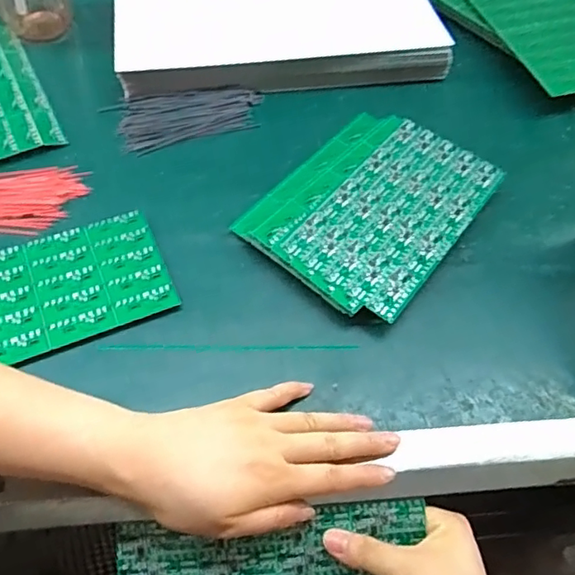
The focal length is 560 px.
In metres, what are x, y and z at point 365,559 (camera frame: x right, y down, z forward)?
(0.047, 0.163, 0.337)

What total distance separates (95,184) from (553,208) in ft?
1.321

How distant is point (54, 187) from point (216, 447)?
0.916 ft

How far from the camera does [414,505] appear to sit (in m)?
0.358

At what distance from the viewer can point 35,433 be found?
0.968ft

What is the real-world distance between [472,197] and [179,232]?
247mm

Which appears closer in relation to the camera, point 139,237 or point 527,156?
point 139,237

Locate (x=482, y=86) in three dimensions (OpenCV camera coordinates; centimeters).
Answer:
(20.2, -20.8, 58.3)

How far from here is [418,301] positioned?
17.39 inches

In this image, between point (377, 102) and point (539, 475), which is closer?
point (539, 475)

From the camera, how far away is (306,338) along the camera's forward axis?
0.420m

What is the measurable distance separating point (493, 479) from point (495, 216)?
9.06 inches

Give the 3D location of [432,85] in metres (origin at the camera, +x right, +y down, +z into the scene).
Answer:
(0.148, -0.207, 0.576)

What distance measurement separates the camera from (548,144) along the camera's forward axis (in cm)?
54.0

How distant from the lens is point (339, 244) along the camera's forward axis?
43.9cm

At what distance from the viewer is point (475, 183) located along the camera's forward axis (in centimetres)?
47.9

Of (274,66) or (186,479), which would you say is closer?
(186,479)

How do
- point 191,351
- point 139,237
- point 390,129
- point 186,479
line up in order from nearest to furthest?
point 186,479, point 191,351, point 139,237, point 390,129

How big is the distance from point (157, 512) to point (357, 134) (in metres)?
0.364

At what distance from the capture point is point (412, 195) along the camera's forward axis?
0.470m

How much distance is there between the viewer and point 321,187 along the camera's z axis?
473 mm

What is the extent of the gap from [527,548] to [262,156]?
29.51 inches

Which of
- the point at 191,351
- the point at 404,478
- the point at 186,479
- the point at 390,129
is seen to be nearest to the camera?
the point at 186,479
